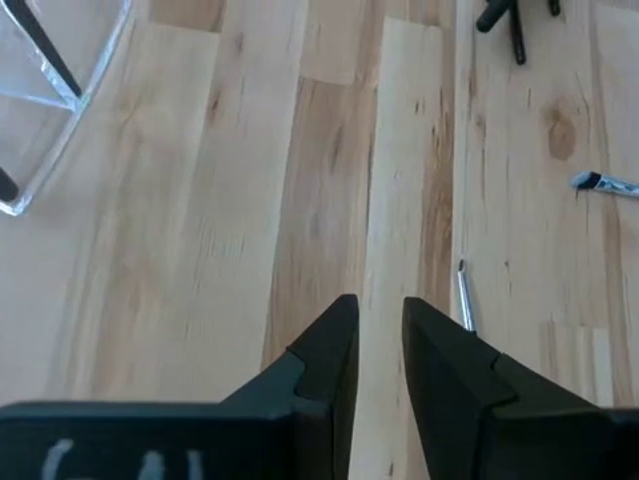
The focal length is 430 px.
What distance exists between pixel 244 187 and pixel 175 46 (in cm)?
8.6

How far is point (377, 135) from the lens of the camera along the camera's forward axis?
22.8 centimetres

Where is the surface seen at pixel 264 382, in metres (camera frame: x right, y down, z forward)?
(-0.008, 0.021, 0.063)

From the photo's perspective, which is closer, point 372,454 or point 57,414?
point 57,414

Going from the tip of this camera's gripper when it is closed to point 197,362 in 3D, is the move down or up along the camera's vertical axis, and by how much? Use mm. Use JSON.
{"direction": "down", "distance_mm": 33}

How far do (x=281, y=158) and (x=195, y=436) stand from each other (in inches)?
7.61

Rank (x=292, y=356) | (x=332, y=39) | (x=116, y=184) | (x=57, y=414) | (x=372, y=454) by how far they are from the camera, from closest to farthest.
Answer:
(x=57, y=414) → (x=292, y=356) → (x=372, y=454) → (x=116, y=184) → (x=332, y=39)

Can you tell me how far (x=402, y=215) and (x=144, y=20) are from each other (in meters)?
0.17

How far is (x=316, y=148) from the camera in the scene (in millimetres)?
223

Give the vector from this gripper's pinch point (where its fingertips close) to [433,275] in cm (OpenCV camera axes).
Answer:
(3.9, -0.3, 10.3)

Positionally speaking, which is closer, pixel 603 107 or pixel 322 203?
pixel 322 203

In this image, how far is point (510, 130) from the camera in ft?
0.78

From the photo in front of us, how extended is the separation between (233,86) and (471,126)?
0.13 m

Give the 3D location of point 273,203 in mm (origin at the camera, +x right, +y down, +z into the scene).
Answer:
(-22, -18, 213)

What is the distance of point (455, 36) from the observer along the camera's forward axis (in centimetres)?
24.9

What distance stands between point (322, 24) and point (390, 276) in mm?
146

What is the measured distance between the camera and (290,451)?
3.6 centimetres

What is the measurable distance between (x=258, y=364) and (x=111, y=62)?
0.549ft

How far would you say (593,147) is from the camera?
9.41 inches

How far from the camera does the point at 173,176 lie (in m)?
0.21

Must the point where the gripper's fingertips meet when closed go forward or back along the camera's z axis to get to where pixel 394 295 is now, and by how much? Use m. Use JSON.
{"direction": "forward", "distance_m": 0.099}

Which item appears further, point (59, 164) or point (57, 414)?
point (59, 164)

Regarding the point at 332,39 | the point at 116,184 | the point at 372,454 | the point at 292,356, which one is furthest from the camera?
the point at 332,39

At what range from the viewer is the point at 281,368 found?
67 millimetres

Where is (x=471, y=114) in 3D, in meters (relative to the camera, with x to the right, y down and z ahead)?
(0.086, -0.071, 0.237)

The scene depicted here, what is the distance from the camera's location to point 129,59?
0.23 meters

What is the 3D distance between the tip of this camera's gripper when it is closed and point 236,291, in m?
0.11
